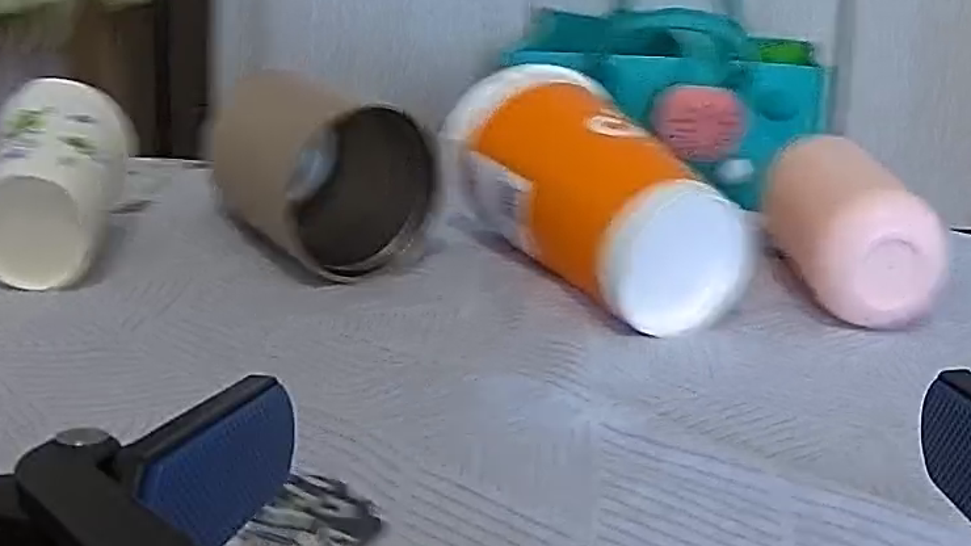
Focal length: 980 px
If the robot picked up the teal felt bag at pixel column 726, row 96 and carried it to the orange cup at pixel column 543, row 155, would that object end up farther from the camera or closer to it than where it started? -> closer
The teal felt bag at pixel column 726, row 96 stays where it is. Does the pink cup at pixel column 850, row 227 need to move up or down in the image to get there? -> up
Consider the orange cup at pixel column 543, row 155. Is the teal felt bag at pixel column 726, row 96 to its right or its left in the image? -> right
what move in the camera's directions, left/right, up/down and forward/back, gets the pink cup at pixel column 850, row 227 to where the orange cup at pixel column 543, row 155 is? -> left: 11.9 cm, then up: 2.8 cm, then forward: 2.2 cm
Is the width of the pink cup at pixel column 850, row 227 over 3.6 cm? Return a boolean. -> true
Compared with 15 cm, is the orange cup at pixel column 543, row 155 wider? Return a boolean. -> false
